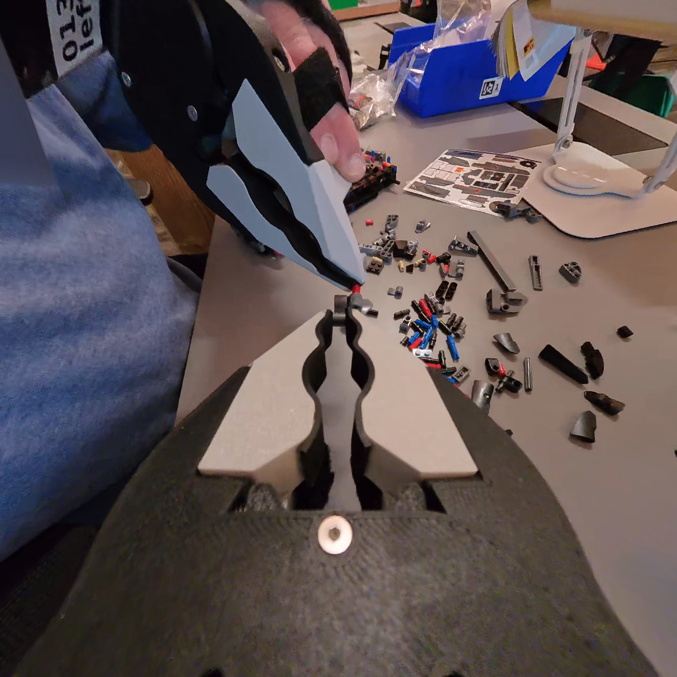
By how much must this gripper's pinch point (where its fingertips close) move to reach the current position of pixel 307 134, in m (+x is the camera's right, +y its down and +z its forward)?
(-0.014, -0.077, -0.025)

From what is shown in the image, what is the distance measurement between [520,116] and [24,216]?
2.428ft

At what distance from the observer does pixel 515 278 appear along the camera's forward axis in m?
0.301

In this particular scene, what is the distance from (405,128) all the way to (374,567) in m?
0.693

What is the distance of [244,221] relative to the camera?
166mm

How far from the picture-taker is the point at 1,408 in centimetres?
16.1

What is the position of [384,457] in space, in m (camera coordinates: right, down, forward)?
(0.011, 0.028, 0.068)

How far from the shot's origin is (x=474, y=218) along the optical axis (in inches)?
14.51

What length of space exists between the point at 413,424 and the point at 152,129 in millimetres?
195

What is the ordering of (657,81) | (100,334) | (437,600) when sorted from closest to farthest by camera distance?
(437,600) → (100,334) → (657,81)

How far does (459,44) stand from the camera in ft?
1.603

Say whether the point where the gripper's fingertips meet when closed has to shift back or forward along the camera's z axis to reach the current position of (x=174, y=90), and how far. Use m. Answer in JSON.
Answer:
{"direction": "back", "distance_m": 0.021}

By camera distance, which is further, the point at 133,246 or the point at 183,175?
the point at 133,246

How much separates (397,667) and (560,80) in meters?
0.988

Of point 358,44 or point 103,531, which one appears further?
point 358,44

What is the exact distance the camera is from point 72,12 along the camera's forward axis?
0.357ft

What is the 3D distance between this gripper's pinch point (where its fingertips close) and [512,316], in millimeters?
204

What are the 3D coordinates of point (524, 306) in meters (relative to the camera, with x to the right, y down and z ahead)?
(0.182, -0.032, 0.278)

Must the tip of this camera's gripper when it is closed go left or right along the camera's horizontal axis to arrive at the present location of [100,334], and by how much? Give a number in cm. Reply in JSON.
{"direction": "left", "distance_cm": 18.0}

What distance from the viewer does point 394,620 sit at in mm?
41

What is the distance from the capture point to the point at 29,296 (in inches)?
7.17

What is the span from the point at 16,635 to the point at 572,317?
17.88 inches

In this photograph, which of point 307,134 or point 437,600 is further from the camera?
point 307,134

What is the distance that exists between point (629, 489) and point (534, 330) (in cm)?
13.0

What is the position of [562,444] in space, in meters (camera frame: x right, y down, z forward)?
(0.160, 0.076, 0.203)

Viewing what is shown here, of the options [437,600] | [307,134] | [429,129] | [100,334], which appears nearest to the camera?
[437,600]

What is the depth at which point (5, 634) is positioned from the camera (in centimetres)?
16.1
